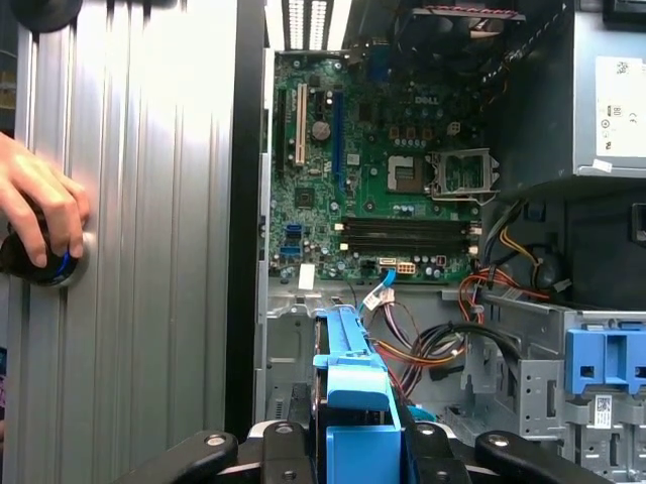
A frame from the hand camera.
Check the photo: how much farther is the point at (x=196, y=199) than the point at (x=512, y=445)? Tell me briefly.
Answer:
By about 34.2 centimeters.
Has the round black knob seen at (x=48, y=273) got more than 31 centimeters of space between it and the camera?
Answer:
yep
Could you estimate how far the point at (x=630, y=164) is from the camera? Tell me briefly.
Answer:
It's 30.8 centimeters away.
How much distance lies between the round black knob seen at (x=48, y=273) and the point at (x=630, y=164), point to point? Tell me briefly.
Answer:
Close to 53.1 centimeters.
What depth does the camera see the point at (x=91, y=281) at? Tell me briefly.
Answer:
The camera is 43.6 centimeters from the point at (x=91, y=281).
